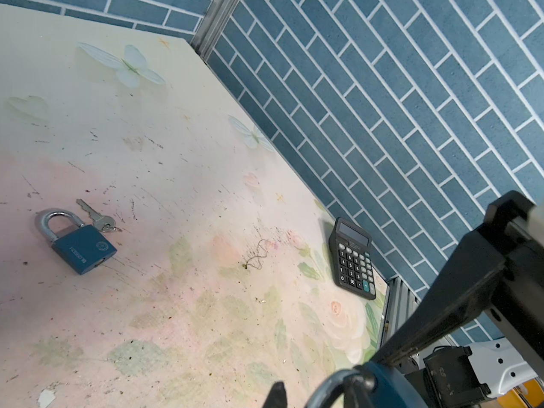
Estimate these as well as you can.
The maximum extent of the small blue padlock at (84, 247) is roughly 0.07 meters.
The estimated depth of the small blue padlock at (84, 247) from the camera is 0.27 meters.
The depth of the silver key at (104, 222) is 0.31 meters.
